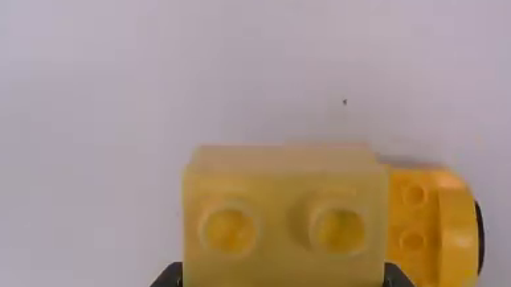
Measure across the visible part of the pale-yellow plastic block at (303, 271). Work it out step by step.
Physical size ≈ 3.3 cm
Edges: (184, 271), (381, 271)
Apparent size = 381 − 184 = 197 px
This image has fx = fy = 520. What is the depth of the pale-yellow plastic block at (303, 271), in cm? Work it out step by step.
Depth = focal length × physical size / apparent size = 520 × 3.3 / 197 = 8.7 cm
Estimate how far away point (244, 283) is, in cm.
8.8
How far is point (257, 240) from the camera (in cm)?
8.7
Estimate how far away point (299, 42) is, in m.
0.205
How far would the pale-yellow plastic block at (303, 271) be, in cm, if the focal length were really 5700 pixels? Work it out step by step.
Depth = focal length × physical size / apparent size = 5700 × 3.3 / 197 = 95.5 cm
